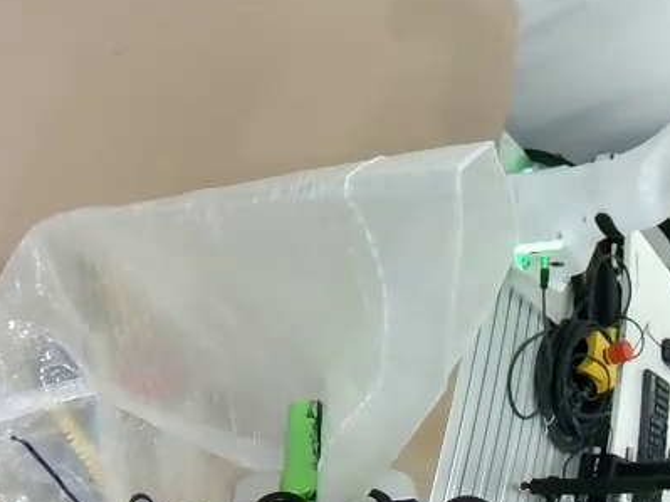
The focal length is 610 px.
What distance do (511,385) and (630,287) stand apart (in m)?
0.39

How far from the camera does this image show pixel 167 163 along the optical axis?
381 mm

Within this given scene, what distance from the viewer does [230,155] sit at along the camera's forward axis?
0.41 meters

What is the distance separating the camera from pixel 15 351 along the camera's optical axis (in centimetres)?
29.4

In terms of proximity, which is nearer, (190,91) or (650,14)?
(190,91)

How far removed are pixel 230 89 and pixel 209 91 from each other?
0.02m

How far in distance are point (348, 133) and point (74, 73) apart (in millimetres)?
232

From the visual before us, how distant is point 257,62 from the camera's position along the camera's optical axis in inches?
17.47

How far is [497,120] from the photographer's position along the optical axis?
0.67 meters

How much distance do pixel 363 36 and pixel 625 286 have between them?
0.80 metres

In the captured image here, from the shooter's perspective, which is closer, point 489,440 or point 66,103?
point 66,103

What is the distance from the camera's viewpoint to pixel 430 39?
1.982 feet

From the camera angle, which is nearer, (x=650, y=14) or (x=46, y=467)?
(x=46, y=467)

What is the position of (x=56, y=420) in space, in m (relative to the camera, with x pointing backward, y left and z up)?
(-0.302, 0.154, -0.092)

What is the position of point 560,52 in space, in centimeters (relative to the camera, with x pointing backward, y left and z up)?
(-155.4, -62.2, 55.3)

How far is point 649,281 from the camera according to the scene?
1.16 metres

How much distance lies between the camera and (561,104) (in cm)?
176.0
